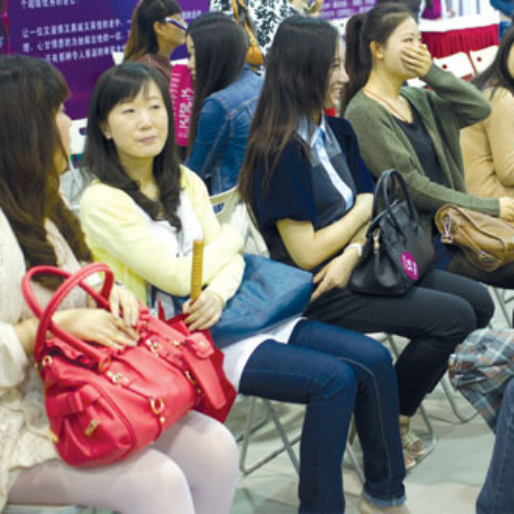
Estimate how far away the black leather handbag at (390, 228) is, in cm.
269.5
